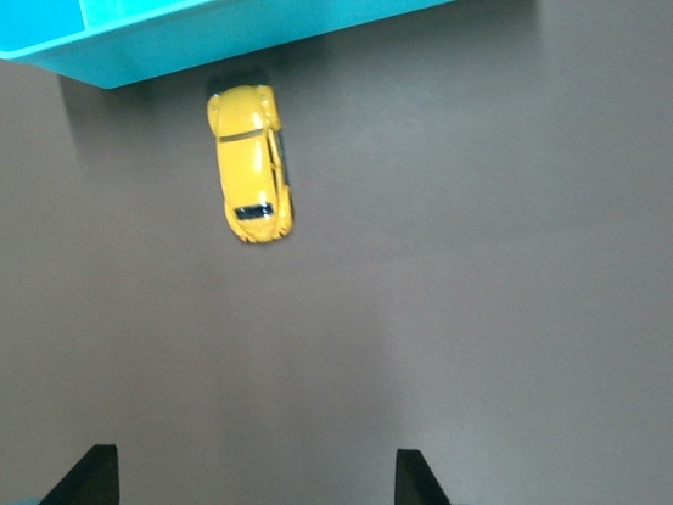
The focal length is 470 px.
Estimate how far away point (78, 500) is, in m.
0.122
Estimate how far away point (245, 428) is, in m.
0.384
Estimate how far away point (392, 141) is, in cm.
33.7
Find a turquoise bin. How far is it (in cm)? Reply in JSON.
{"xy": [106, 43], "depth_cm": 26.2}
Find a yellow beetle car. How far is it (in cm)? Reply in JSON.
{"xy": [244, 121], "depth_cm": 32.0}
